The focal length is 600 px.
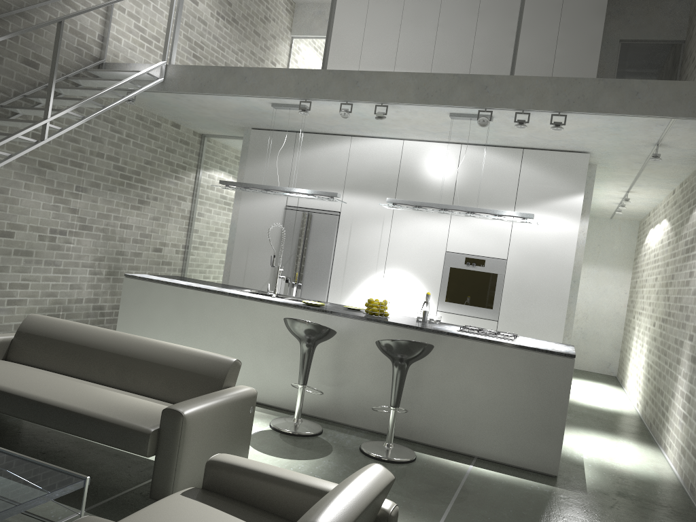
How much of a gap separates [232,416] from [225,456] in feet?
3.51

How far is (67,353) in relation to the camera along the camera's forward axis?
4.23 meters

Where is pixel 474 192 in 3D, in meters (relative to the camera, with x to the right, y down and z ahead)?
(1.45, -0.79, 6.94)

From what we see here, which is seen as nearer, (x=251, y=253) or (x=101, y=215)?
(x=101, y=215)

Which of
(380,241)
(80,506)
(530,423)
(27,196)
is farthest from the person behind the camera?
(380,241)

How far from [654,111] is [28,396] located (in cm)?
505

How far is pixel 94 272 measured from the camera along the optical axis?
288 inches

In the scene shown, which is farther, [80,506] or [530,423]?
[530,423]

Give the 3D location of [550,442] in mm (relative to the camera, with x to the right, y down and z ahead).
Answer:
(1599, 1427, 4750)

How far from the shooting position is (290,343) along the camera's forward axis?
5.55 metres

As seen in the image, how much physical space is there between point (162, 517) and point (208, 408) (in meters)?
1.20

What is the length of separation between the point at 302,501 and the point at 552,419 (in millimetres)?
2975

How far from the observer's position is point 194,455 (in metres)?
3.31

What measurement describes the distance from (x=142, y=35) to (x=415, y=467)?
6144 mm

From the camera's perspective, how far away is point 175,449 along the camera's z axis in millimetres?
3189

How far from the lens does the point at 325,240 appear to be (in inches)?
295

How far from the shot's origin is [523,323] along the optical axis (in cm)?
668

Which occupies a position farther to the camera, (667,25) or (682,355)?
(667,25)

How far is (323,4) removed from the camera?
10.9 meters

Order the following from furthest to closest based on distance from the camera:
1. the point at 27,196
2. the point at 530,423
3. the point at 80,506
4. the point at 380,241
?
the point at 380,241
the point at 27,196
the point at 530,423
the point at 80,506

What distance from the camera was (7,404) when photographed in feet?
11.5

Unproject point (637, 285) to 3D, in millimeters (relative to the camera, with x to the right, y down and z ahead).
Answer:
(4964, 413, 10322)

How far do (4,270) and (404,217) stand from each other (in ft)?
14.3
